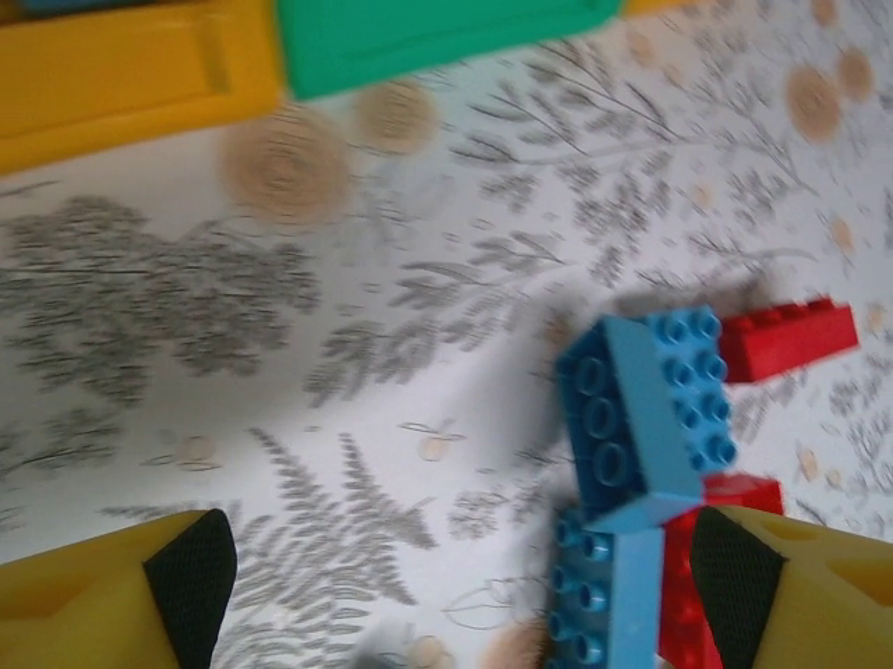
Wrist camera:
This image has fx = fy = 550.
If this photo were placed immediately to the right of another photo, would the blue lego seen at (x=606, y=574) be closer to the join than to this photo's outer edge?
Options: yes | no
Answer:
no
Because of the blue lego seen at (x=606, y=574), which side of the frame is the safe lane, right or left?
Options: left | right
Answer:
left
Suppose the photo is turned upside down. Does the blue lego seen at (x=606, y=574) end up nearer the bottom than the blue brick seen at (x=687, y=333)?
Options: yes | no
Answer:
no
